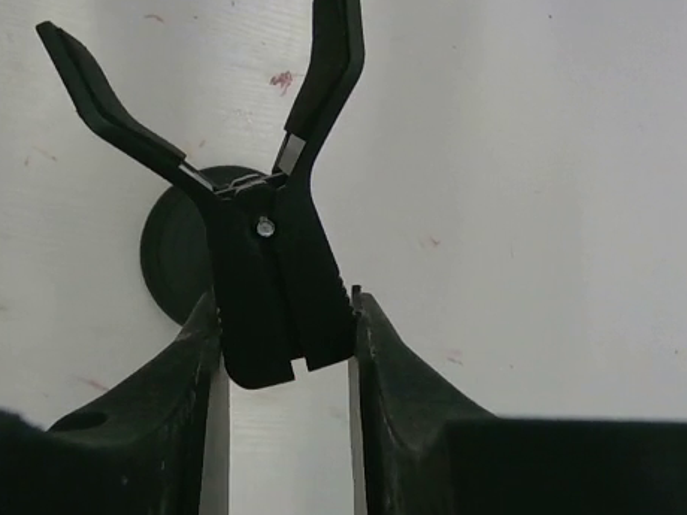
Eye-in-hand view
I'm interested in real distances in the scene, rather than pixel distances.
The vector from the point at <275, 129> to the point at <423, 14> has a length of 140 millimetres.
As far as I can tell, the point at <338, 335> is 128 millimetres from the camera.
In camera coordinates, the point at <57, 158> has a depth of 353 millimetres.
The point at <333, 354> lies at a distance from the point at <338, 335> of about 4 millimetres.
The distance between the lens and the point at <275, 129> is 388 millimetres.
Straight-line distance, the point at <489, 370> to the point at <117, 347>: 257 millimetres.
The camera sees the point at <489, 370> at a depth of 431 millimetres.
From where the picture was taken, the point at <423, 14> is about 417 millimetres away.
